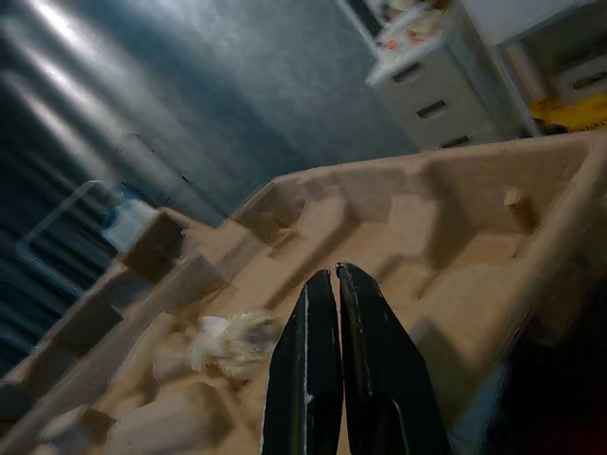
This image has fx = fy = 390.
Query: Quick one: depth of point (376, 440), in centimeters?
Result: 6.8
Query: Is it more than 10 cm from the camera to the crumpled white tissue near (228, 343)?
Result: yes
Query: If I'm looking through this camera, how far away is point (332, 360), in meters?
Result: 0.072
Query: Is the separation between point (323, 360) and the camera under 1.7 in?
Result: no
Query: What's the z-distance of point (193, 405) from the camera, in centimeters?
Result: 16.9
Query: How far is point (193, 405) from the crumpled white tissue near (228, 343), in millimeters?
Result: 44
